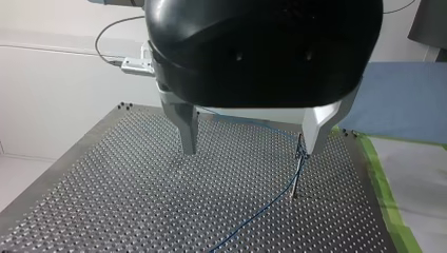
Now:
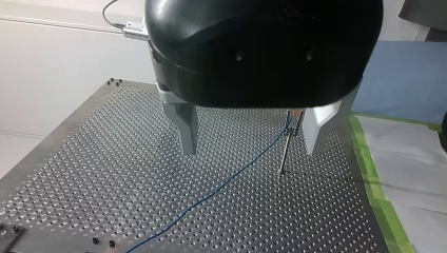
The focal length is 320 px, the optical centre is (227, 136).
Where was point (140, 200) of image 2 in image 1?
[148, 226]
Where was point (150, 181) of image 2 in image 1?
[158, 207]
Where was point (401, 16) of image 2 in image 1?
[410, 37]
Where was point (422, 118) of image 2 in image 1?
[437, 139]
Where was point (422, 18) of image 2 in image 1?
[431, 39]
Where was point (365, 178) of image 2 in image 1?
[381, 202]
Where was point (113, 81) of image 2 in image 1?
[123, 105]
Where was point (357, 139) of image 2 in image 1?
[371, 161]
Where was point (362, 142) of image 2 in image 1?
[376, 165]
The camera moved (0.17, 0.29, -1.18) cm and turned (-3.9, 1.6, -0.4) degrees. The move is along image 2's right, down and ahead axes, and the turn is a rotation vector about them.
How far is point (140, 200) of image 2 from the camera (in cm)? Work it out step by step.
In image 1: (148, 226)
Lens distortion: small
Corrected for the turn = (148, 226) rotated by (3.9, -1.6, 0.4) degrees = (139, 203)
Disparity in y = 203 − 200 = 3 px, too small to triangulate
Depth by eye ≈ 65.2 cm
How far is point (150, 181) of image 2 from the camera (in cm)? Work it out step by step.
In image 1: (158, 207)
Lens distortion: small
Corrected for the turn = (158, 207) rotated by (3.9, -1.6, 0.4) degrees = (149, 184)
Disparity in y = 184 − 181 = 3 px, too small to triangulate
Depth by eye ≈ 70.1 cm
